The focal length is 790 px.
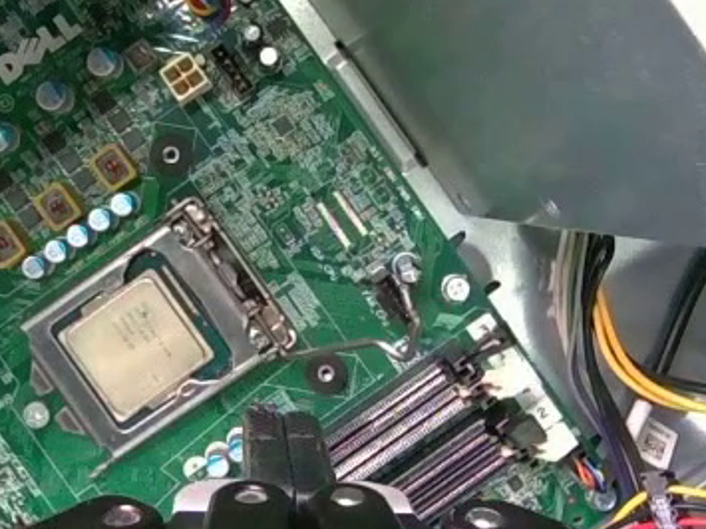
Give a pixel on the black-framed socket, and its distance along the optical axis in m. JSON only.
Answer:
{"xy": [68, 390], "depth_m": 0.215}

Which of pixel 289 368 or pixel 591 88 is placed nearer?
pixel 591 88

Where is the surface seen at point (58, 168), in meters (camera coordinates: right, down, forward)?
(-0.083, -0.027, 0.212)

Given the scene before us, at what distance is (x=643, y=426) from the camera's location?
0.25m

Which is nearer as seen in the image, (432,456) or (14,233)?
(14,233)

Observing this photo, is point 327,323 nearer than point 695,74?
No

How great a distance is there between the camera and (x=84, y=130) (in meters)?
0.21

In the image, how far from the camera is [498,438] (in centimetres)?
22.9

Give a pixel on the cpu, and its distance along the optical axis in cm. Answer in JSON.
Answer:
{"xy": [140, 349], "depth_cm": 21.4}

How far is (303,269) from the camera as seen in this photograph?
0.736 feet

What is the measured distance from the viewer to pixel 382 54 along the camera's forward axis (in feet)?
0.65

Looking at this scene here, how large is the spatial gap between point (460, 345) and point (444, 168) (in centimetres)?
5.1

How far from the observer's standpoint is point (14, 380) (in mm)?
216

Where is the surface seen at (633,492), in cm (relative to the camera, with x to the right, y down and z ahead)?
(7.4, 6.0, 22.8)

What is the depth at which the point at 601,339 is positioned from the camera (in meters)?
0.21

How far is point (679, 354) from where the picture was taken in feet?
0.83

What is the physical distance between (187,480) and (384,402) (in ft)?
0.20

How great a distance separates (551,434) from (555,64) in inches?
5.04

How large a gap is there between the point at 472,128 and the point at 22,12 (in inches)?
5.08
